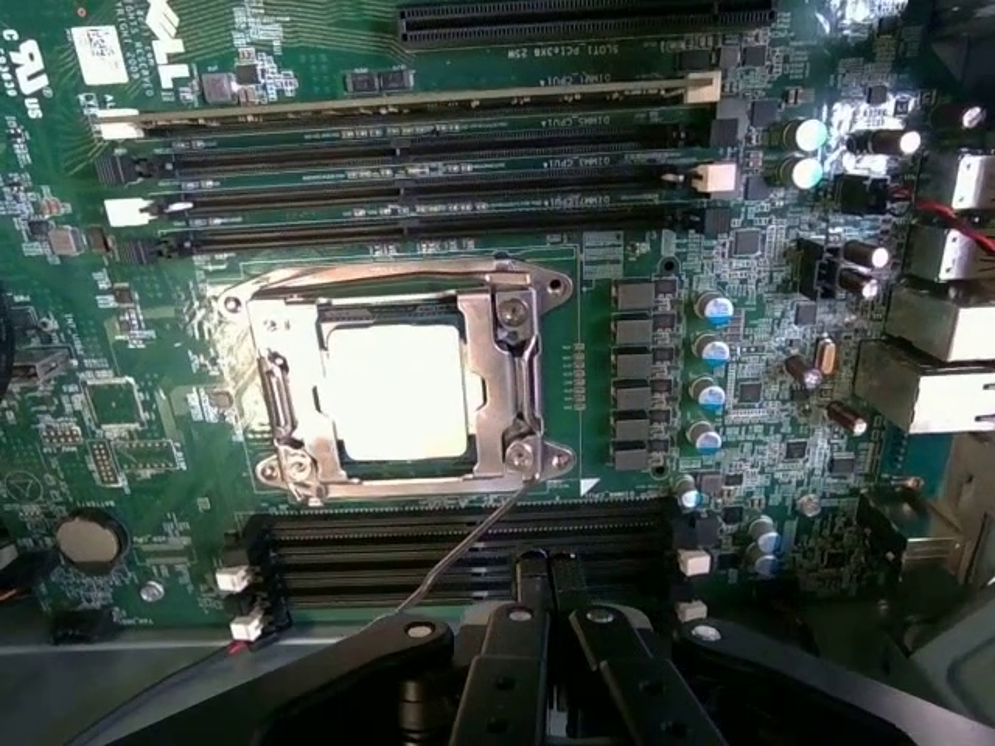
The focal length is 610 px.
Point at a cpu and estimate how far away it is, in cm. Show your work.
Position in the image: (398, 389)
Opposite edges: (321, 397), (465, 389)
Span in pixels = √((465 − 321)² + (397 − 389)²) = 144 px
True span ≈ 4.3 cm
Distance = focal length × true span / span in pixels = 610 × 4.3 / 144 = 18.2 cm
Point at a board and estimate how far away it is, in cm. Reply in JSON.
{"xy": [171, 468], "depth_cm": 19.9}
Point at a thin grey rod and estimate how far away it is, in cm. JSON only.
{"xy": [467, 543], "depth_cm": 20.1}
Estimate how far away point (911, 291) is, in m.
0.166
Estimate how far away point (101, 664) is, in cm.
20.9
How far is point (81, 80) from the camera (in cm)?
15.7
